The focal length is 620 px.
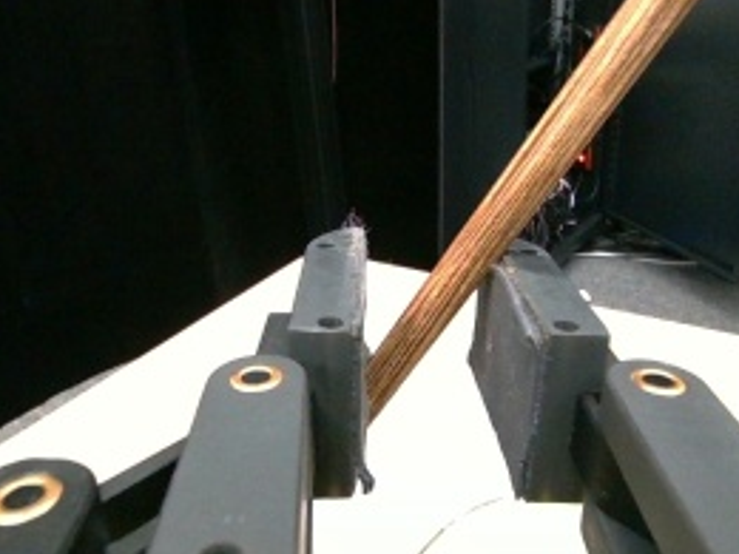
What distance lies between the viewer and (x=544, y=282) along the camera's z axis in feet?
0.29

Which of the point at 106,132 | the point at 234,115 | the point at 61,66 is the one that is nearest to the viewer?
the point at 61,66

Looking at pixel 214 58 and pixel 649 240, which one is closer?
pixel 214 58

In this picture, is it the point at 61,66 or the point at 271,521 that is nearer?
the point at 271,521

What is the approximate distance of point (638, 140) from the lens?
179.6 cm

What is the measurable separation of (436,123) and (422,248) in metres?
0.34

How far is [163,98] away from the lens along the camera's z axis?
1163 millimetres

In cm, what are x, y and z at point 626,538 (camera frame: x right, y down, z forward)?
(2.8, 2.9, 6.8)

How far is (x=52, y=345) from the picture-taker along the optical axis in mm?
1056

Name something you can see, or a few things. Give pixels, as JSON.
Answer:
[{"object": "chopstick", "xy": [567, 123]}]

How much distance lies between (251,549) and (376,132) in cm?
150.8

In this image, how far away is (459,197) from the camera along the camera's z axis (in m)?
1.63

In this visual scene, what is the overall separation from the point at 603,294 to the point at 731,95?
608mm

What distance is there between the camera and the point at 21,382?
1019 millimetres

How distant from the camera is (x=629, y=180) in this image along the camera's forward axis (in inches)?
73.79

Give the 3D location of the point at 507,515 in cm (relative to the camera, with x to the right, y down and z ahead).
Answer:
(7.1, 12.2, 31.8)

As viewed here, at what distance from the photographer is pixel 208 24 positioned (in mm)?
1230

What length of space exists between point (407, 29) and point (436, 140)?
0.847 feet
